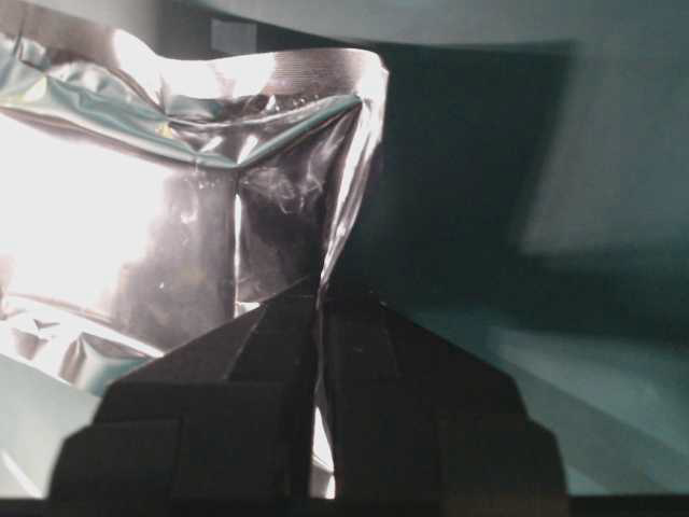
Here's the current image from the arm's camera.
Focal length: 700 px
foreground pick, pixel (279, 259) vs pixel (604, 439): Pixel (604, 439)
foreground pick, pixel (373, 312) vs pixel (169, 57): Pixel (373, 312)
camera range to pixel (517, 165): 11.8 cm
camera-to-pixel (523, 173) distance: 11.7 cm
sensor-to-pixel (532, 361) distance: 12.5 cm
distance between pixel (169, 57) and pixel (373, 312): 9.5 cm
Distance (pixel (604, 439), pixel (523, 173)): 4.7 cm
